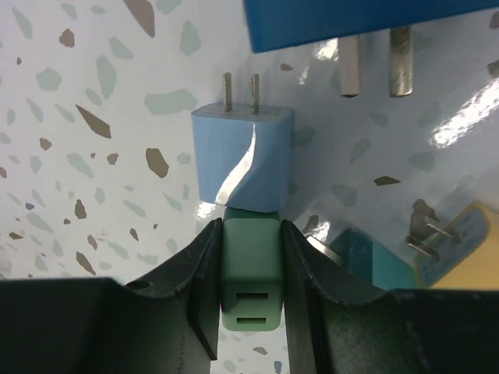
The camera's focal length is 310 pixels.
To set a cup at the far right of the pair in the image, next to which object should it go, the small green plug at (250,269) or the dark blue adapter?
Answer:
The dark blue adapter
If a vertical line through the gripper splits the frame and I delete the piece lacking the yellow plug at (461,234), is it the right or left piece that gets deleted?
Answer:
Left
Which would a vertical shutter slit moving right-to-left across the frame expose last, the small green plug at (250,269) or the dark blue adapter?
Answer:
The small green plug
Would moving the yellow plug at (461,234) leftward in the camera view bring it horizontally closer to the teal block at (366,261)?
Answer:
Yes
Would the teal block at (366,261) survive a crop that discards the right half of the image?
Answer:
No
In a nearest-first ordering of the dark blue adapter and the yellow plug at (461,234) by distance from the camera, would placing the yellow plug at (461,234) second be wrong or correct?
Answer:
Correct
